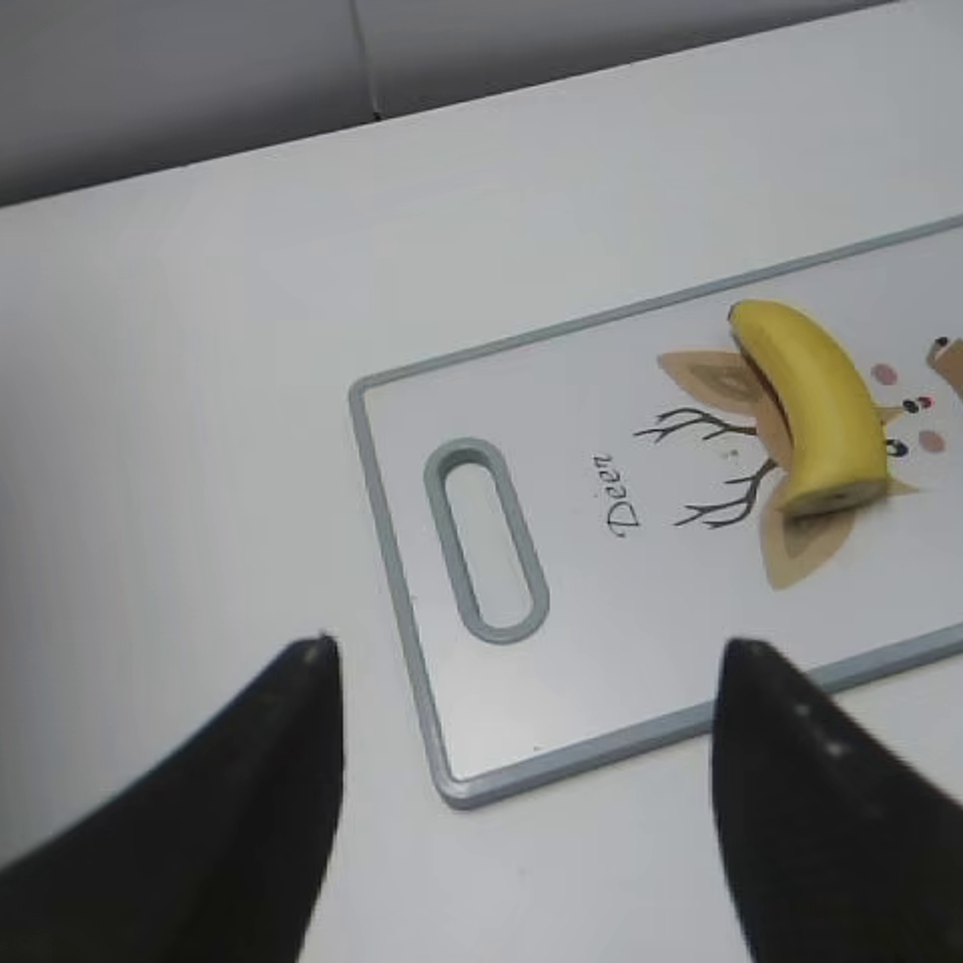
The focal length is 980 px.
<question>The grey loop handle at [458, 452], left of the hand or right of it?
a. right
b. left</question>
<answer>b. left</answer>
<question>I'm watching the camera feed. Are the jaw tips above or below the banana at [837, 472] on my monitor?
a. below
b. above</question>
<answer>a. below</answer>
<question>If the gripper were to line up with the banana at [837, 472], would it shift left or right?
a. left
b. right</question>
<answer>b. right</answer>
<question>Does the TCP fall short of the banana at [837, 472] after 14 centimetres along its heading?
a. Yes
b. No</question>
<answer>a. Yes</answer>
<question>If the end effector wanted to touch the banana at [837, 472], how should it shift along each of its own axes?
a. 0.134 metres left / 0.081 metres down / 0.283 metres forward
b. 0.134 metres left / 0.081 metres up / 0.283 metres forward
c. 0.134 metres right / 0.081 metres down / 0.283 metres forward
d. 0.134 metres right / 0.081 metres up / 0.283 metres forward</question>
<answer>c. 0.134 metres right / 0.081 metres down / 0.283 metres forward</answer>
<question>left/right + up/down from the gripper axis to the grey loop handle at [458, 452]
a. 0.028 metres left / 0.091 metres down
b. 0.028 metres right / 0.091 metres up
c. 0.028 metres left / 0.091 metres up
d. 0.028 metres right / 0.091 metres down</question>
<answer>a. 0.028 metres left / 0.091 metres down</answer>
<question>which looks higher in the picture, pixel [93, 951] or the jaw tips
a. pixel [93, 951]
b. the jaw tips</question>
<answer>b. the jaw tips</answer>
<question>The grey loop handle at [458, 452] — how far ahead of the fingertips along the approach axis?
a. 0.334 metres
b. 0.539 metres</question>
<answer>a. 0.334 metres</answer>
